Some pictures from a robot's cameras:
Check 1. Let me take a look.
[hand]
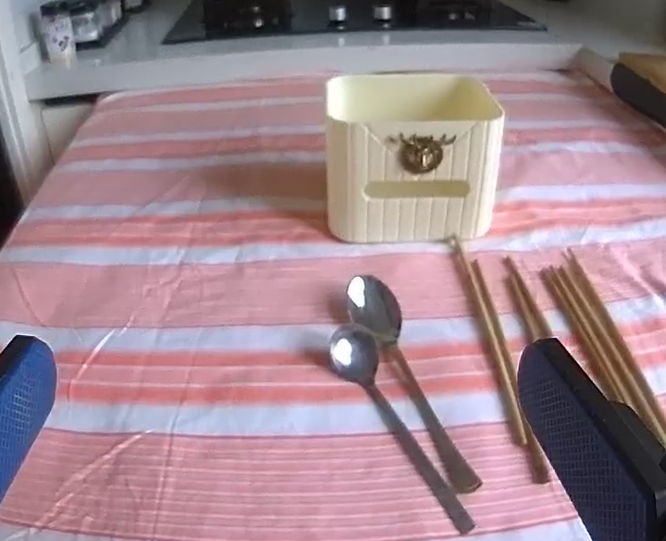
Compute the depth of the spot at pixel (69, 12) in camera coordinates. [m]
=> Roughly 0.867 m
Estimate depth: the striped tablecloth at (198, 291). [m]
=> Roughly 0.469 m
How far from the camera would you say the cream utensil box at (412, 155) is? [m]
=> Roughly 0.466 m
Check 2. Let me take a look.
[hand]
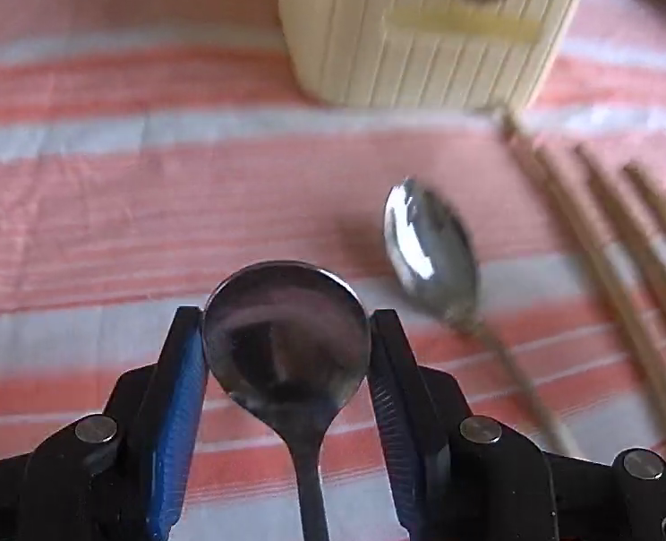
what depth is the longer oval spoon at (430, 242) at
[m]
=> Roughly 0.227 m
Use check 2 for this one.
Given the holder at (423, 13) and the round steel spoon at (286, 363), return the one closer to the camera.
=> The round steel spoon
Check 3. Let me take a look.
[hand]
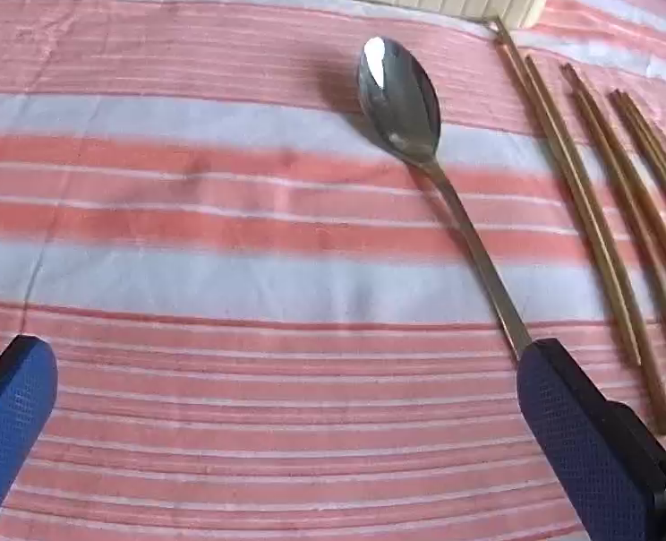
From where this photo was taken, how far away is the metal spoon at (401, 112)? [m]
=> Roughly 0.239 m
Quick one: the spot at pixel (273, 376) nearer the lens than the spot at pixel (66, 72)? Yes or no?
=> Yes
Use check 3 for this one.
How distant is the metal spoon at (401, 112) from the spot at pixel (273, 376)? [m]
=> Roughly 0.132 m
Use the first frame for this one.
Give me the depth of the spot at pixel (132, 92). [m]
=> Roughly 0.857 m
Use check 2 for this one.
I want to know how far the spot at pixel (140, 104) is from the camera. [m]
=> Roughly 0.264 m
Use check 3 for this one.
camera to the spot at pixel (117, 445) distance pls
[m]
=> Roughly 0.151 m
